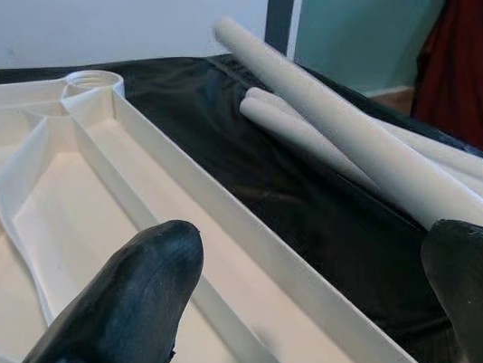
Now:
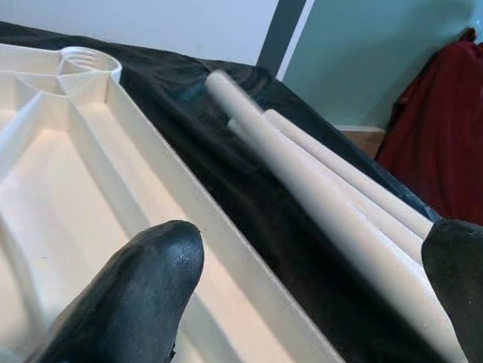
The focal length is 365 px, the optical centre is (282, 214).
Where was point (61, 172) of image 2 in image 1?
[76, 188]
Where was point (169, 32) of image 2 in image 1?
[169, 39]
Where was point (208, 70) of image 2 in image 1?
[216, 65]
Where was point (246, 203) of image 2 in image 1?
[266, 183]
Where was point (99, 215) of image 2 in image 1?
[114, 221]
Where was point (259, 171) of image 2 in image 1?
[275, 149]
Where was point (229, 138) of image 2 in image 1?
[241, 124]
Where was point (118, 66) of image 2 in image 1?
[120, 79]
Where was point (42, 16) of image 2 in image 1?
[50, 55]
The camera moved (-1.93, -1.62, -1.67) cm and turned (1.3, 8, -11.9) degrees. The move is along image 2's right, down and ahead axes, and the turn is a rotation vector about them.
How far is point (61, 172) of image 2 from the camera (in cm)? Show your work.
In image 1: (76, 188)
Lens distortion: small
With the camera's turn undone = (76, 188) rotated by (-1.3, -8, 11.9) degrees = (14, 143)
Parallax in x = 14 - 61 = -47 px
Pixels from centre = 14 - 282 = -268 px
Depth = (focal length * move right - pixels from centre * move ahead) / parallax = (365 * (-1.93) - (-268) * (-1.67)) / (-47) = (-704.45 - 447.56) / (-47) = -1152.01 / (-47) = 24.5 cm
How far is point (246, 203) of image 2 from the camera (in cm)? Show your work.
In image 1: (266, 183)
Lens distortion: small
With the camera's turn undone = (266, 183) rotated by (-1.3, -8, 11.9) degrees = (221, 183)
Parallax in x = 221 - 246 = -25 px
Pixels from centre = 221 - 282 = -61 px
Depth = (focal length * move right - pixels from centre * move ahead) / parallax = (365 * (-1.93) - (-61) * (-1.67)) / (-25) = (-704.45 - 101.87) / (-25) = -806.32 / (-25) = 32.3 cm
